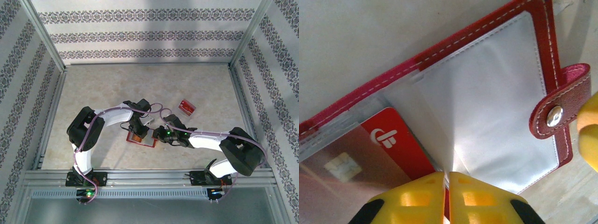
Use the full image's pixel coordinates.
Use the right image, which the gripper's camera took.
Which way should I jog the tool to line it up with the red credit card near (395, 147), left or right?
left
